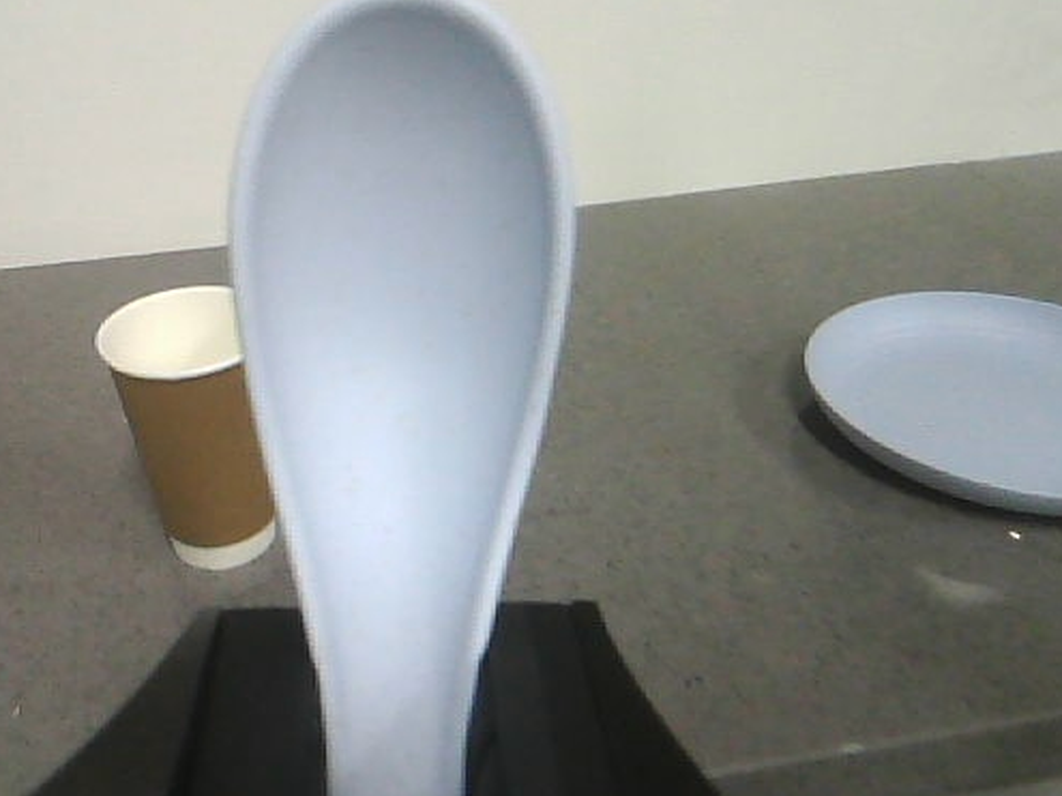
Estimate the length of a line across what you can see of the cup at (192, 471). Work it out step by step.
Physical span ≈ 15.0 cm
Opposite edges: (158, 292), (211, 570)
Span in pixels = √((211 − 158)² + (570 − 292)²) = 283 px
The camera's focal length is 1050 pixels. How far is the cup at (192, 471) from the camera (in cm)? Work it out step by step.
Distance = focal length × physical span / span in pixels = 1050 × 15.0 / 283 = 55.7 cm
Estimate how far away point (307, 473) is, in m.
0.120
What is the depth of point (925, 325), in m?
0.697
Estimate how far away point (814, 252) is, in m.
0.846
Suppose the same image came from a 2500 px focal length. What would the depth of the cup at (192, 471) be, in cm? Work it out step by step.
Distance = focal length × physical span / span in pixels = 2500 × 15.0 / 283 = 132.5 cm
